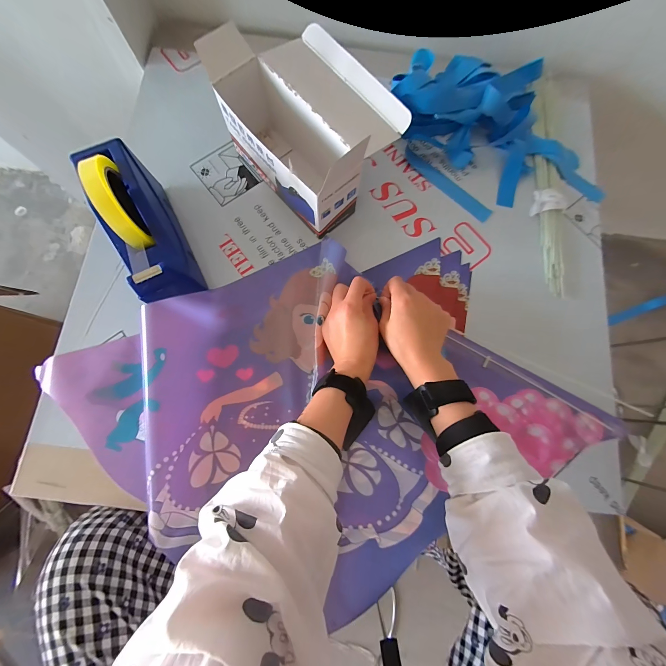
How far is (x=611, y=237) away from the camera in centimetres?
109.2

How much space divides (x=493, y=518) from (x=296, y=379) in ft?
0.857

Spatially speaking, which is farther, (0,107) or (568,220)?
(0,107)

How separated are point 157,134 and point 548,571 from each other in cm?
73.2

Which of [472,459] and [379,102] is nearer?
[472,459]

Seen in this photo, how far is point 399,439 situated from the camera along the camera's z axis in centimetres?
38.3

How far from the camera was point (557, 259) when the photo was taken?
1.425ft

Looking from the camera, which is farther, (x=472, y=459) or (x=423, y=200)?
(x=423, y=200)

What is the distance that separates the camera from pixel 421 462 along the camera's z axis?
1.230 ft

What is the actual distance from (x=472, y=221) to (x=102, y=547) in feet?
2.165

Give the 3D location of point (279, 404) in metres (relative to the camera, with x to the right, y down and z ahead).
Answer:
(-0.074, 0.099, 0.387)

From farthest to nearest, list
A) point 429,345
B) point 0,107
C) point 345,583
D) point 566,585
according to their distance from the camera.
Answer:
point 0,107 > point 345,583 > point 429,345 > point 566,585

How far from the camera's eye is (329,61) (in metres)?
0.385

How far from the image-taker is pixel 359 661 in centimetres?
71.5

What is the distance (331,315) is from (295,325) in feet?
0.211

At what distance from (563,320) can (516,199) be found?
21.3 cm

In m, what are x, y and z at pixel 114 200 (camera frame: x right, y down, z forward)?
(-0.245, -0.148, 0.315)

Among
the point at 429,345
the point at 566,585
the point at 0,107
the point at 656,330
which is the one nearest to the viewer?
the point at 566,585

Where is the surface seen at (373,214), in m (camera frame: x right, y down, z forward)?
(0.066, -0.194, 0.460)

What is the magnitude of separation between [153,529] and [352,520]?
0.237 metres

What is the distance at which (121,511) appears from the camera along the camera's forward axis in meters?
0.365

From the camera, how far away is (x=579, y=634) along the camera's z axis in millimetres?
178

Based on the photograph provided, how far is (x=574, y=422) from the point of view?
395 mm
